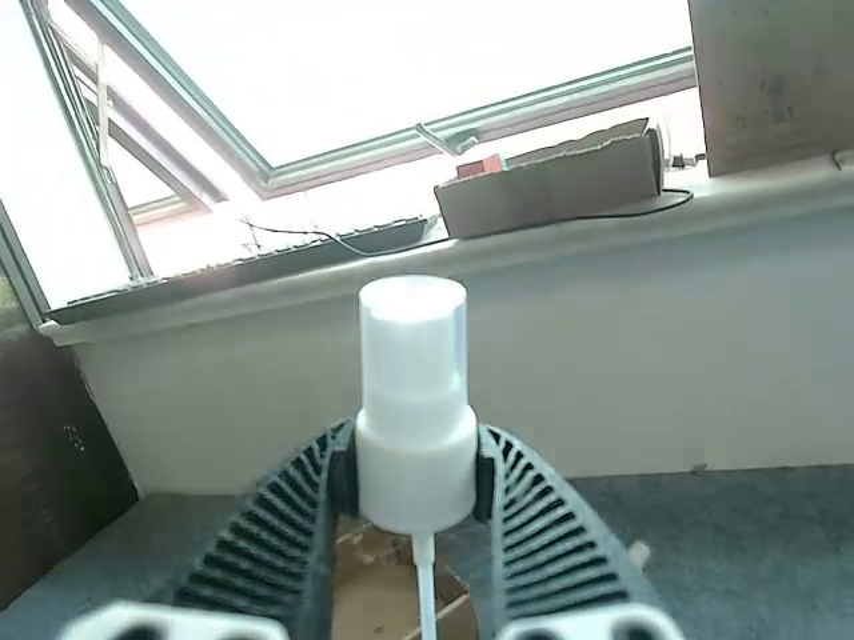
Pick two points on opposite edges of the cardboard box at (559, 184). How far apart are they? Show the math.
Physical size ≈ 17.9 cm
Endpoints: (445, 220), (662, 153)
Size in pixels = √((662 − 445)² + (220 − 153)²) = 227 px
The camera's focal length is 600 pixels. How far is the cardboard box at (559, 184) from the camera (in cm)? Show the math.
Distance from the camera = focal length × physical size ÷ size in pixels = 600 × 17.9 ÷ 227 = 47.3 cm
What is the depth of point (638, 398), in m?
0.55
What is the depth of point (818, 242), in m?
0.46
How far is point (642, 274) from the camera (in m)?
0.51
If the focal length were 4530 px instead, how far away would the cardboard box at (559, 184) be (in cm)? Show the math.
Distance from the camera = focal length × physical size ÷ size in pixels = 4530 × 17.9 ÷ 227 = 357.2 cm
